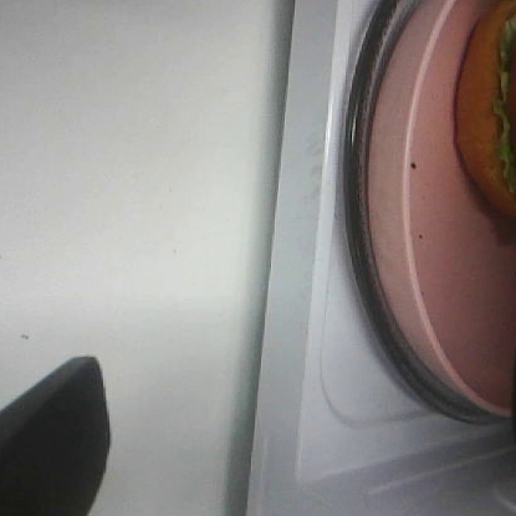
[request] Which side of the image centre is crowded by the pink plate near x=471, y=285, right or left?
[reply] Right.
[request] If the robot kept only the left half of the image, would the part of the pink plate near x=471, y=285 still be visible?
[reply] No.
